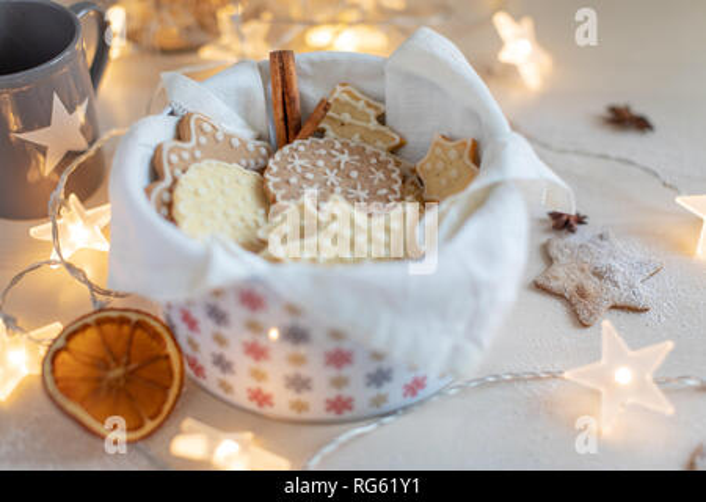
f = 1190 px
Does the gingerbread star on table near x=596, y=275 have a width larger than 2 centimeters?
yes
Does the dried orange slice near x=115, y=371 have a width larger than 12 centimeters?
no
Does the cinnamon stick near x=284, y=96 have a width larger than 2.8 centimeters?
no
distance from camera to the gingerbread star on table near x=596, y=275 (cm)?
60.2 centimeters
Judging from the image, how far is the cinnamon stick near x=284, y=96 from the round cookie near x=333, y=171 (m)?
0.048 meters
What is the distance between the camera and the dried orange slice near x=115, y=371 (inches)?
21.1 inches
